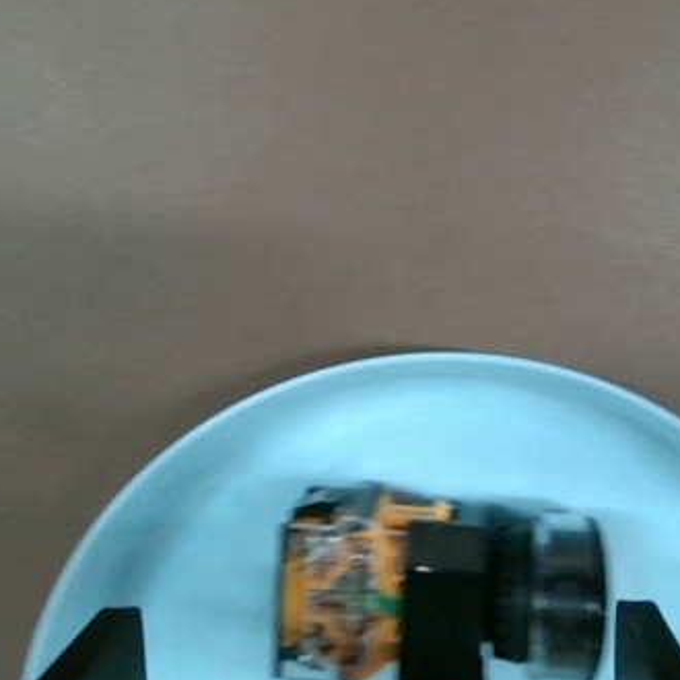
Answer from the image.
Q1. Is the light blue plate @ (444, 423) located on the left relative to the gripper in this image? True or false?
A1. false

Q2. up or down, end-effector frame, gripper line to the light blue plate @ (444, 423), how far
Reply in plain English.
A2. Measured in the wrist cam image, the light blue plate @ (444, 423)'s vertical distance from the end effector's aim line is 3.6 centimeters up.

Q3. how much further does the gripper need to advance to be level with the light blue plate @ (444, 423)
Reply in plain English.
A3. Ignoring sideways offset, the light blue plate @ (444, 423) is ahead of the fingertips along the tool axis by 2.4 centimeters.

